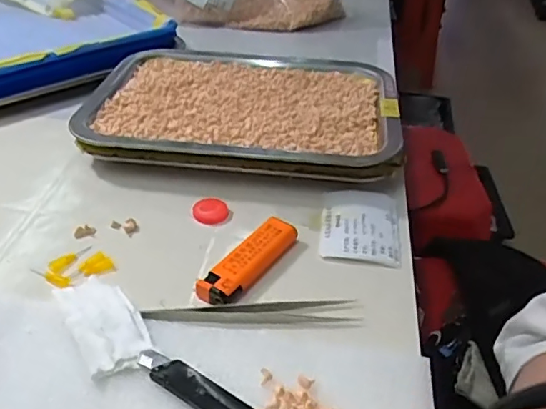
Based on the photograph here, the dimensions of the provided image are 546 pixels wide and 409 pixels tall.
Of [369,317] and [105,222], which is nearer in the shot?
[369,317]

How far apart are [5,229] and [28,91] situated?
0.176 meters

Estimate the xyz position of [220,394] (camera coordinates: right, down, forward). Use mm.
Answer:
(-26, 93, 269)

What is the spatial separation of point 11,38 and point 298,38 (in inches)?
13.06

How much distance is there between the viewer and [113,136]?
426 mm

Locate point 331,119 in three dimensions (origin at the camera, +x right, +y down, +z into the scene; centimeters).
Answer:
(4.8, -7.0, 45.5)

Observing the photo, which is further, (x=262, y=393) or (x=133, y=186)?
(x=133, y=186)

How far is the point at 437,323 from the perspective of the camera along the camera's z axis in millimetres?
769

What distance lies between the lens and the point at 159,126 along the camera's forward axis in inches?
17.17

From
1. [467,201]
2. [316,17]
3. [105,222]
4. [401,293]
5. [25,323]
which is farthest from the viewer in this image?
[467,201]

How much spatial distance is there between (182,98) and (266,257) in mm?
196

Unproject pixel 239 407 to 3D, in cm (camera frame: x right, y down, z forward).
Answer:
(-1.6, 9.7, 26.3)

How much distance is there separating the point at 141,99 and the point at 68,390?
0.275 metres

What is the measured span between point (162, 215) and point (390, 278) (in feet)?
0.544

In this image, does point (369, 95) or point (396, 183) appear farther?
point (369, 95)

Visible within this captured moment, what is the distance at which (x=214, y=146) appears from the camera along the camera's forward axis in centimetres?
40.5

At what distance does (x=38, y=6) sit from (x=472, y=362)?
0.632 m

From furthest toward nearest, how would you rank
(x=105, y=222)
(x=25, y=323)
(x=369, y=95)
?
1. (x=369, y=95)
2. (x=105, y=222)
3. (x=25, y=323)

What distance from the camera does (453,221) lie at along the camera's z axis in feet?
2.824

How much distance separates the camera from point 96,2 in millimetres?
666

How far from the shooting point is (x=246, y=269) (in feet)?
1.105

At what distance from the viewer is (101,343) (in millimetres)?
291

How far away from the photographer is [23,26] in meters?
0.606
